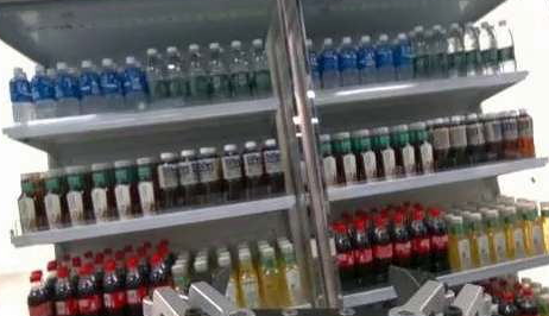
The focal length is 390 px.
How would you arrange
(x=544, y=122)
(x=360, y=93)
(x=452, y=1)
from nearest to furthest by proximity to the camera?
(x=360, y=93) < (x=452, y=1) < (x=544, y=122)

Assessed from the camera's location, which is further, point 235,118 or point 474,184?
point 474,184

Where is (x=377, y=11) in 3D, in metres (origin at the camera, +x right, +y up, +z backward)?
(0.425, 0.603, -1.634)

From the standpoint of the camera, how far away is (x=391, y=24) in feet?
5.727

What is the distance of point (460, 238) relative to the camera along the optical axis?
1347 mm

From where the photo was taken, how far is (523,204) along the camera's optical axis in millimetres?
1416

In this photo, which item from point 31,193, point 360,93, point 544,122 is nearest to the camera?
point 31,193

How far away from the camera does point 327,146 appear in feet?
4.509

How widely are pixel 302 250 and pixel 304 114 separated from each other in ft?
1.460

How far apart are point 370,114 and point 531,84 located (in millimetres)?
1045

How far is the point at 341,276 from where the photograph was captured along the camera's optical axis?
51.22 inches

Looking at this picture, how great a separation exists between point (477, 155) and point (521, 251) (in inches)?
15.01

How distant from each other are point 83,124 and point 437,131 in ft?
3.978

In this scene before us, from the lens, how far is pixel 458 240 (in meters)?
1.348

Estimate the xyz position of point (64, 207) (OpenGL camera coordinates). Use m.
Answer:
(-0.664, -0.157, -1.249)

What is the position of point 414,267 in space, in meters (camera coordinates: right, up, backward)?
(0.490, -0.385, -1.340)

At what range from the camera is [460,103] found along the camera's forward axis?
5.865 ft

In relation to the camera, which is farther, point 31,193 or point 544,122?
point 544,122

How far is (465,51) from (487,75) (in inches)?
4.85

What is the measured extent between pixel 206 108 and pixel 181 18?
0.374m

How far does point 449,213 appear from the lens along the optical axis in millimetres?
1510

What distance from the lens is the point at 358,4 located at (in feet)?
5.164

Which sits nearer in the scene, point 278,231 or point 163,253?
point 163,253
